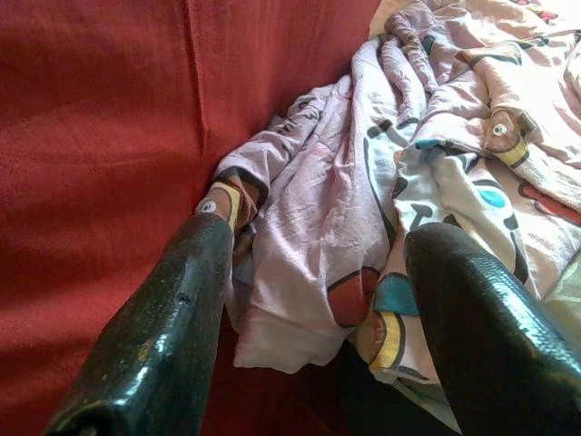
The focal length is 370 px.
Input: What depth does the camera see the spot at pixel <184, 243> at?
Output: 8.1 centimeters
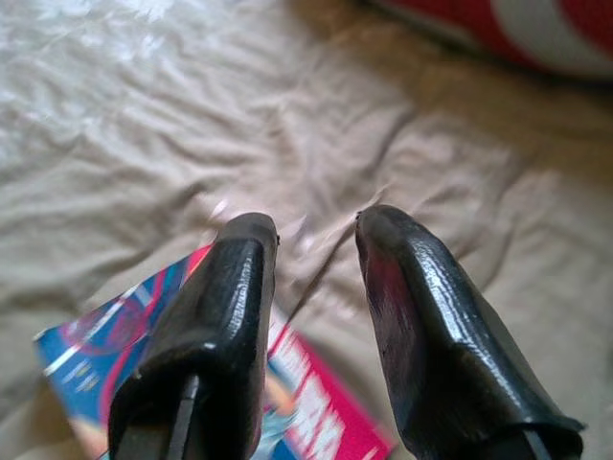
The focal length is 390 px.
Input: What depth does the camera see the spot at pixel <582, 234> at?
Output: 38.6 centimeters
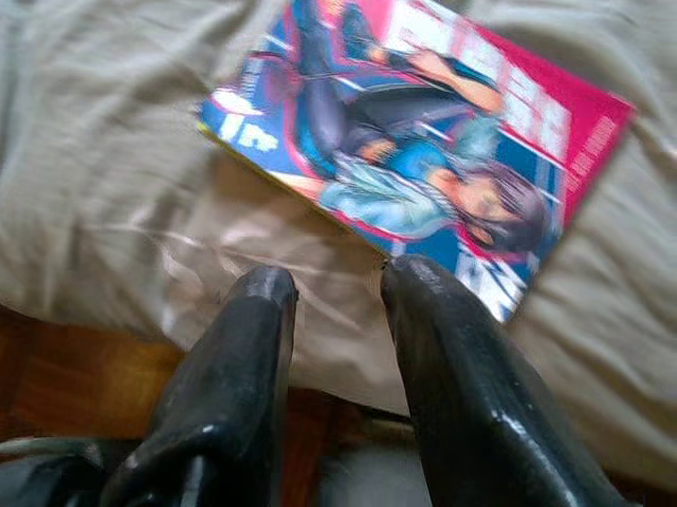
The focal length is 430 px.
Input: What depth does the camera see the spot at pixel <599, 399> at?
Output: 25.3 centimeters
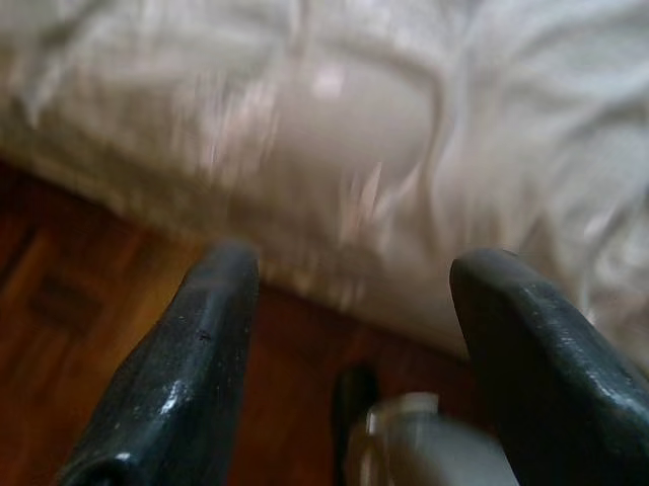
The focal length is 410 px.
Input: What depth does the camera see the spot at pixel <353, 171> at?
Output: 29.6 centimeters
